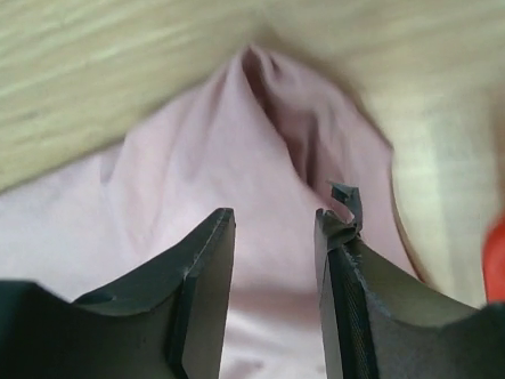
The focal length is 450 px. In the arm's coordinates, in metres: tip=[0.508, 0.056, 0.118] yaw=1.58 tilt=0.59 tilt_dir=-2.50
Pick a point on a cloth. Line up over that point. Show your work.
Cloth: at (252, 142)
Spot straight below the gripper: (346, 127)
Gap right in the image ≈ -0.050 m
Gap up in the image ≈ -0.013 m
Image right, in the arm's axes = (cos(yaw), sin(yaw)) = (cos(1.58), sin(1.58)) = (-0.009, 1.000)
Image up, in the arm's axes = (-sin(yaw), cos(yaw)) = (-1.000, -0.009)
Move = gap right × image right + gap up × image up = -0.050 × (-0.009, 1.000) + (-0.013) × (-1.000, -0.009) = (0.013, -0.050) m
Target = tip + move = (0.508, 0.056) + (0.013, -0.050) = (0.521, 0.006) m
Length of the move = √(0.013² + (-0.050)²) = 0.052 m
Lined up before the move (within 0.02 m)? 0.052 ≥ 0.02, so no
